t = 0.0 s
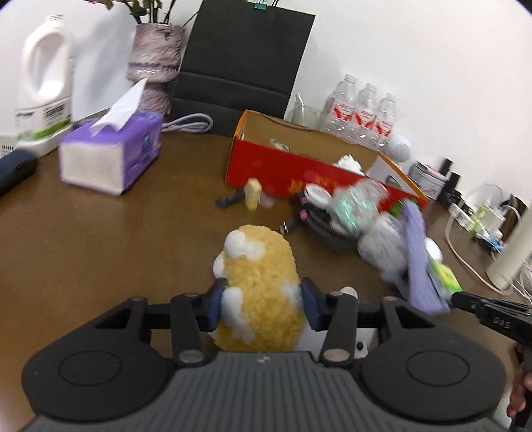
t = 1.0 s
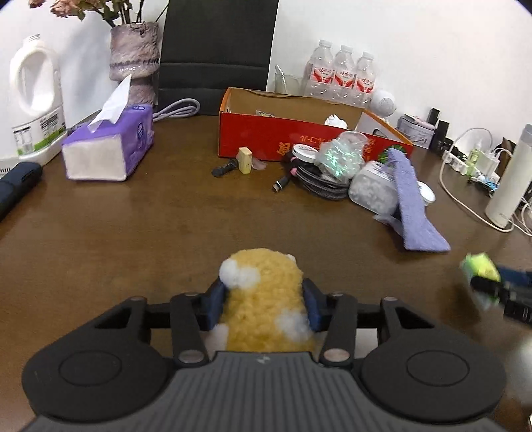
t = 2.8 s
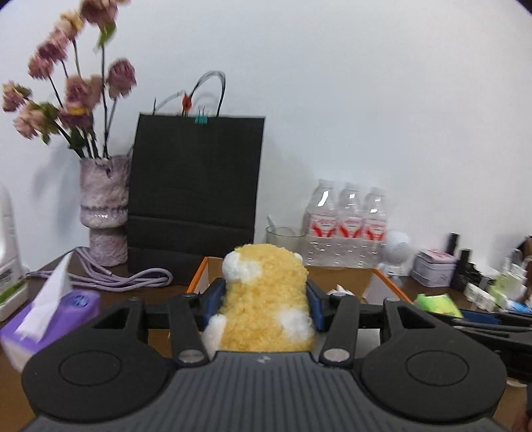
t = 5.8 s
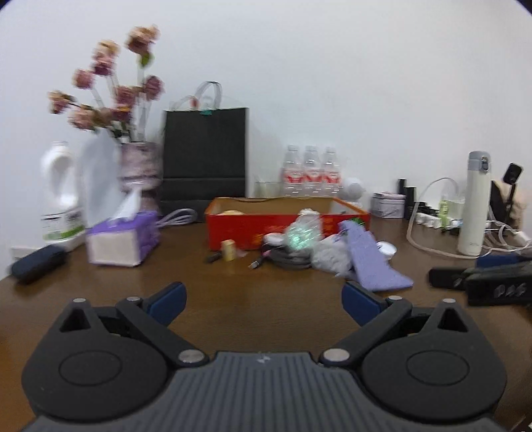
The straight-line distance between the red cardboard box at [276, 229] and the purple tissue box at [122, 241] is 278 mm.
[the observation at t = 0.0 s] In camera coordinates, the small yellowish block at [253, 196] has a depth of 298 mm.
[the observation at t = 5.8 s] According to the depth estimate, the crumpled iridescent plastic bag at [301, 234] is 395 mm from the camera.
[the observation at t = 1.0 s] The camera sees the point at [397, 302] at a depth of 88 mm.
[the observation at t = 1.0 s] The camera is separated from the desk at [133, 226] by 226 mm.
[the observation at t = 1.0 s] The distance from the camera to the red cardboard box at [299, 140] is 347 mm.
